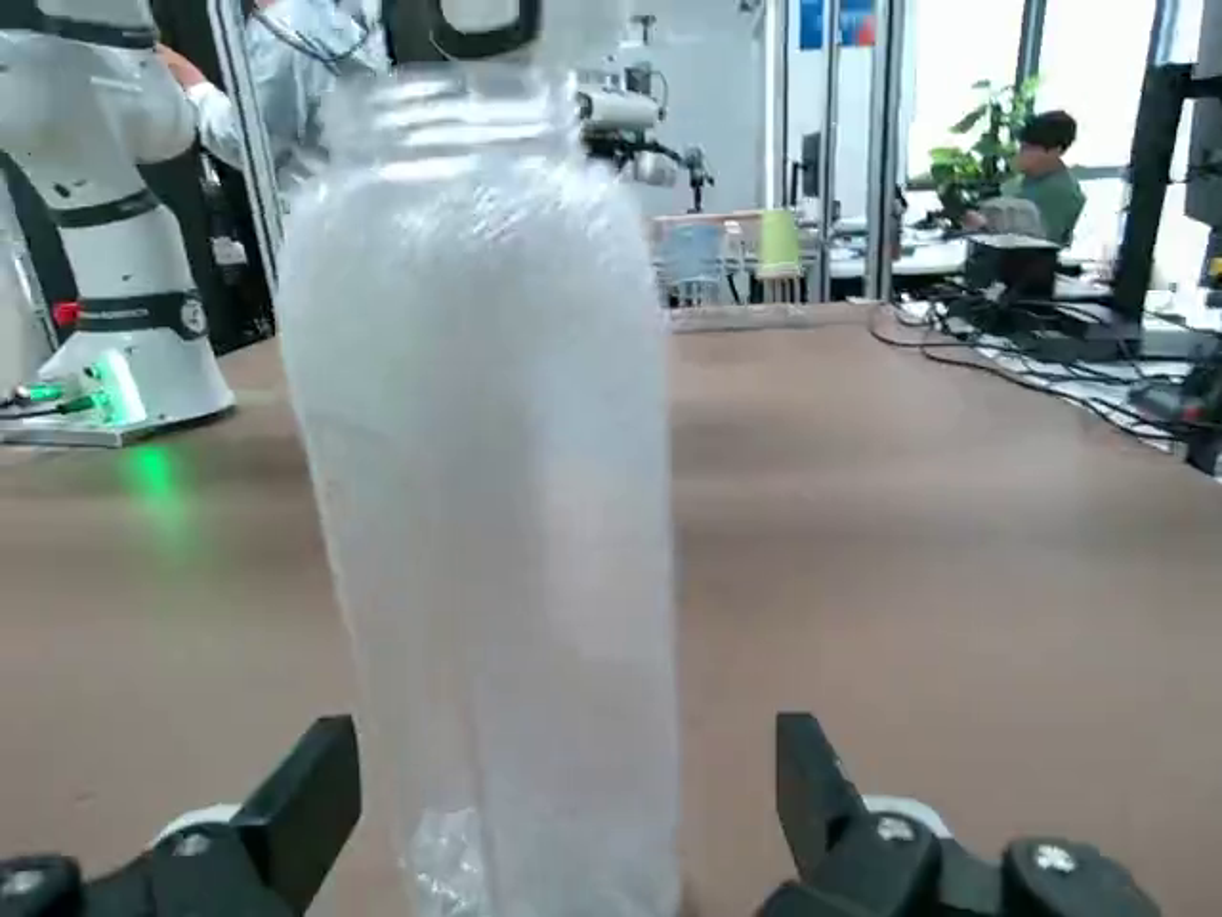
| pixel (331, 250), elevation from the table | 0.211 m |
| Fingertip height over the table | 0.114 m |
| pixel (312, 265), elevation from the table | 0.209 m |
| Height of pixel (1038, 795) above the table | 0.000 m |
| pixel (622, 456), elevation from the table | 0.162 m |
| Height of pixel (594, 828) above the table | 0.062 m |
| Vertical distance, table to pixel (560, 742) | 0.092 m |
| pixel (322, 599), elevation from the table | 0.000 m |
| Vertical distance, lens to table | 0.218 m |
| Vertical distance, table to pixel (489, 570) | 0.142 m |
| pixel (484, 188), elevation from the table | 0.220 m |
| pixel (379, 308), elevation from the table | 0.200 m |
